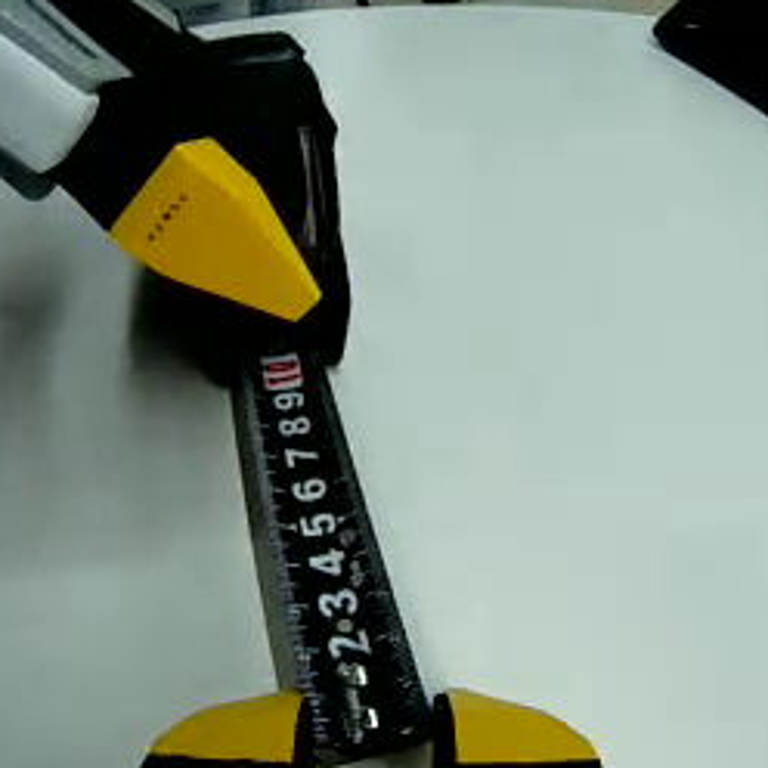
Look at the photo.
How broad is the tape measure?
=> 0.025 m
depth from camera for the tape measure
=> 0.116 m
